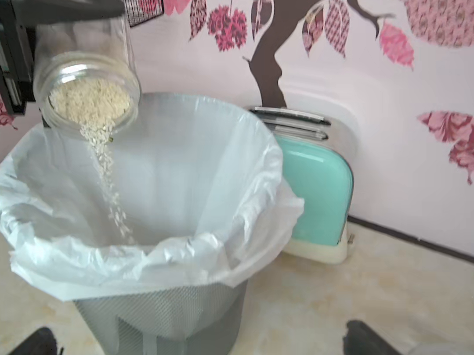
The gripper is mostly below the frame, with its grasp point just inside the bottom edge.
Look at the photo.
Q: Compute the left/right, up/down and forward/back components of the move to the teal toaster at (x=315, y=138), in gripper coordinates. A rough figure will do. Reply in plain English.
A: Move the gripper 18 cm right, 7 cm down and 38 cm forward.
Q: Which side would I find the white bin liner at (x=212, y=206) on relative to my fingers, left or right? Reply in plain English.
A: Right.
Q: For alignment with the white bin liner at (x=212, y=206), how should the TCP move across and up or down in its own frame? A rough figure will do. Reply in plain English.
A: It's 1 cm right and 12 cm down.
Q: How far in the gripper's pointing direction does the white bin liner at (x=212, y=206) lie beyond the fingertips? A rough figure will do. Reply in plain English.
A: Looks like 27 cm.
